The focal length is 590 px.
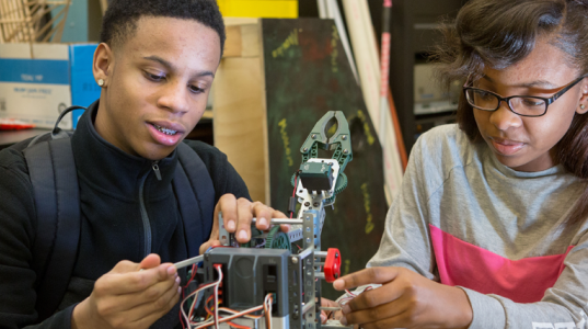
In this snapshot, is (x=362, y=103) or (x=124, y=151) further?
(x=362, y=103)

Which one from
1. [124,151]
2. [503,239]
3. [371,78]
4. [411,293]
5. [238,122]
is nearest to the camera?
[411,293]

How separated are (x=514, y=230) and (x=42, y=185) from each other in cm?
97

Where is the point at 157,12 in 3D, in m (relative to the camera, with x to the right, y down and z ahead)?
(-0.24, -0.27, 1.06)

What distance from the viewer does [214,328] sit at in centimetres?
81

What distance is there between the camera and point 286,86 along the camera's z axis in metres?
2.51

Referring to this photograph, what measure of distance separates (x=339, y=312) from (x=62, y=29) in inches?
84.2

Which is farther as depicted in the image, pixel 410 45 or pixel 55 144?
pixel 410 45

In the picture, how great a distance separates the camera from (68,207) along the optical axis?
41.2 inches

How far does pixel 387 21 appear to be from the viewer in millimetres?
2866

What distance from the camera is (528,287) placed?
1.26 metres

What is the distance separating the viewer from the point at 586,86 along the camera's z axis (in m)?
1.18

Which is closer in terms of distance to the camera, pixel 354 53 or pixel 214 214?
pixel 214 214

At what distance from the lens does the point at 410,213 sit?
1.40m

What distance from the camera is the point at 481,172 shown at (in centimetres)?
135

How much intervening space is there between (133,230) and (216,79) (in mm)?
1435

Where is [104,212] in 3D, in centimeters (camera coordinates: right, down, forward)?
(-35, 9, 108)

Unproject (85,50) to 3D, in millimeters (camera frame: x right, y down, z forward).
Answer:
(-833, -454, 2383)

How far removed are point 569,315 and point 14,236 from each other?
965mm

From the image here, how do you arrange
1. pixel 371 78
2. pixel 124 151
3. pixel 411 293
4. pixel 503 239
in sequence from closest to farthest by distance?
1. pixel 411 293
2. pixel 124 151
3. pixel 503 239
4. pixel 371 78

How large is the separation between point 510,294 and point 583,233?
0.70ft

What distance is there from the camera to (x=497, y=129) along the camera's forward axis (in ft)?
3.83

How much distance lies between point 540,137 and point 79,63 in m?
1.85
